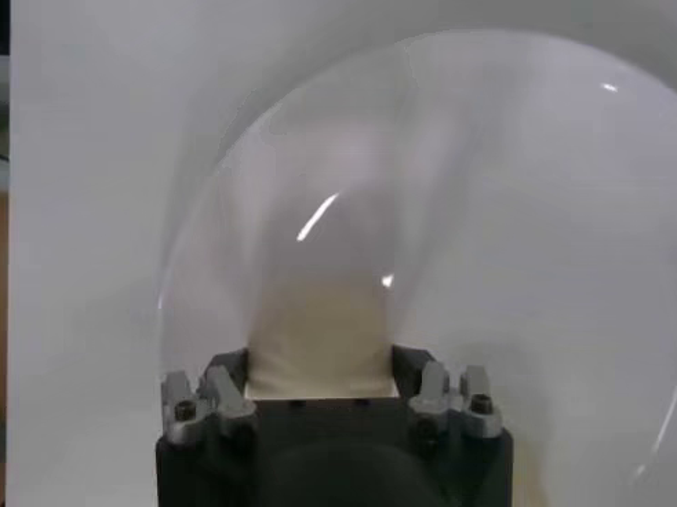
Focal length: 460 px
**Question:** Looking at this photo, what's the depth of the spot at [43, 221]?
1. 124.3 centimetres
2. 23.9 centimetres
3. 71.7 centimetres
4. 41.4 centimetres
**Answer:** 2

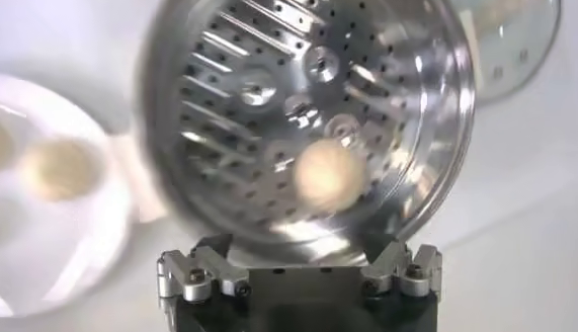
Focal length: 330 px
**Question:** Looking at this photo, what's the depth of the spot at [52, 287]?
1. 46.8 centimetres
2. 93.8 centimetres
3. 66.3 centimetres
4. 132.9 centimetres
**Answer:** 1

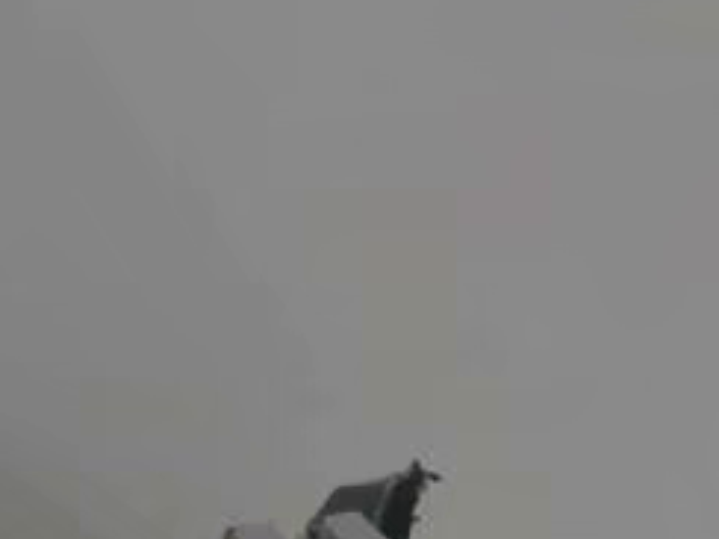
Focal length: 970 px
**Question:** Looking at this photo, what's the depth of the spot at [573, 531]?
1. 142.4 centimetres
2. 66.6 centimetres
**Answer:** 2

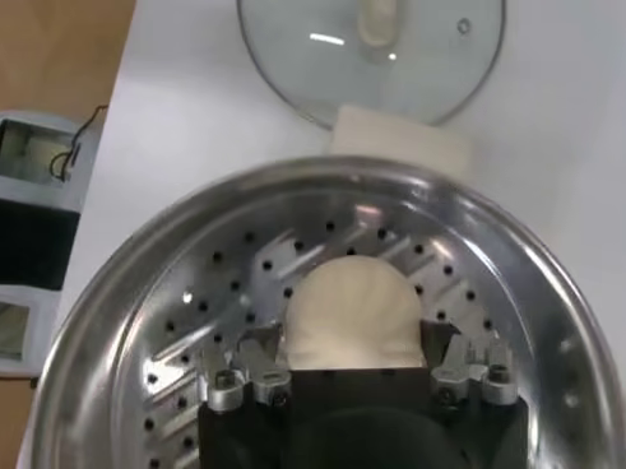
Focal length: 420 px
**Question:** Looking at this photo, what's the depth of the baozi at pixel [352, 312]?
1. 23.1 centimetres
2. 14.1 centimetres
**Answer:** 1

